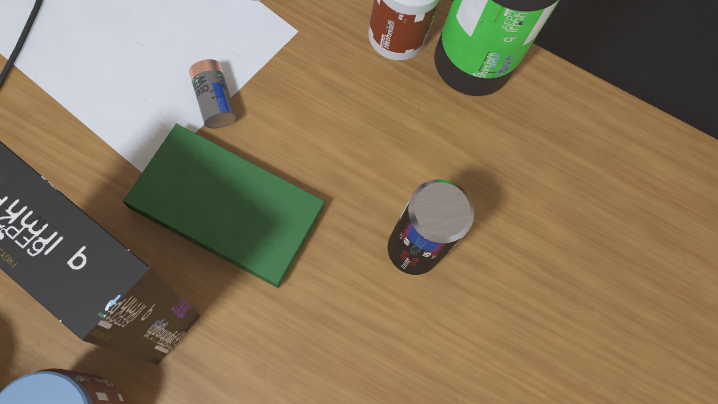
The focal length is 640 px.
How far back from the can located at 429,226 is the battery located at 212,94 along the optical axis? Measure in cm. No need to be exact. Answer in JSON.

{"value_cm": 13}

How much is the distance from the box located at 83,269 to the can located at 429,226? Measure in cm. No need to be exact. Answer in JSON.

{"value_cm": 25}

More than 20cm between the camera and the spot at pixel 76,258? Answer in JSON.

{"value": true}

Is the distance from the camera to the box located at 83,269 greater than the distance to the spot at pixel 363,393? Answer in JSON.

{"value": false}

